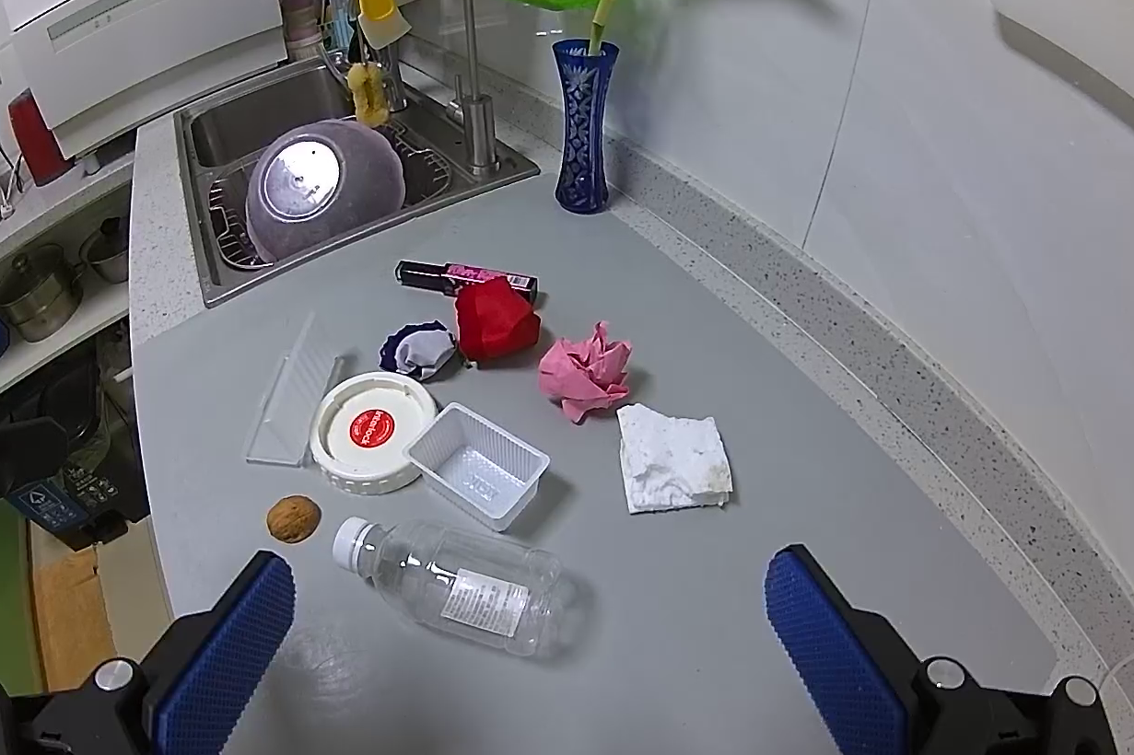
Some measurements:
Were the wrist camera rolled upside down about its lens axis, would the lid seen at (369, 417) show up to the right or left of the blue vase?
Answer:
right
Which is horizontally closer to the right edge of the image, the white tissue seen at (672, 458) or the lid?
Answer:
the white tissue
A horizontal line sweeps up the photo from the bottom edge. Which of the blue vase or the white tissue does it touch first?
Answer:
the white tissue
